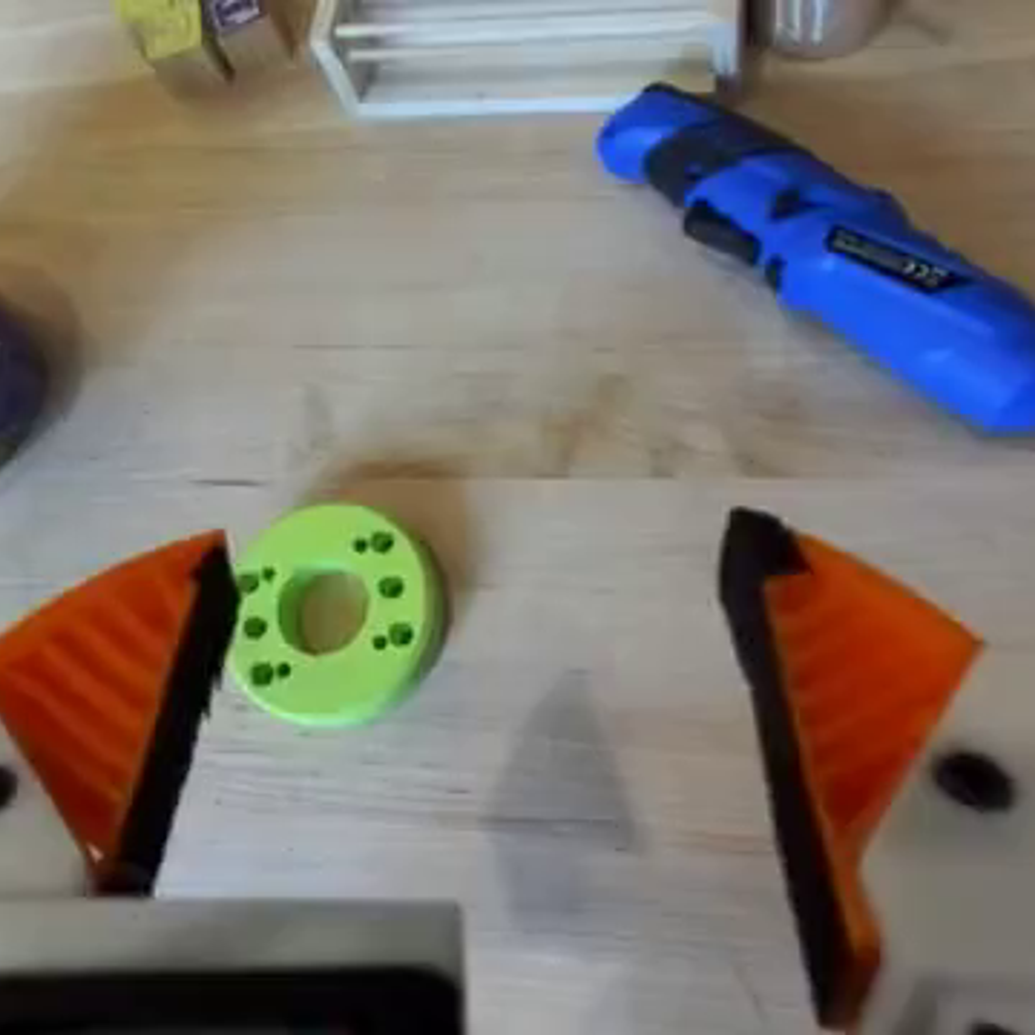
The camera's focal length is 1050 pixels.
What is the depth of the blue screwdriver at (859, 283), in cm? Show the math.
True size ≈ 4.9 cm
Edge pixels: (831, 328), (905, 215)
Size in the image = √((905 − 831)² + (328 − 215)²) = 135 px
Depth = focal length × true size / size in the image = 1050 × 4.9 / 135 = 38.1 cm
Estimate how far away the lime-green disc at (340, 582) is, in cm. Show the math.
True size ≈ 9.0 cm
Edge pixels: (328, 727), (347, 503)
Size in the image = √((347 − 328)² + (727 − 503)²) = 225 px
Depth = focal length × true size / size in the image = 1050 × 9.0 / 225 = 42.0 cm
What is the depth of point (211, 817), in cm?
42.4
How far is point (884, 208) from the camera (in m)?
0.401
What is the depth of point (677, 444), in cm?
42.8
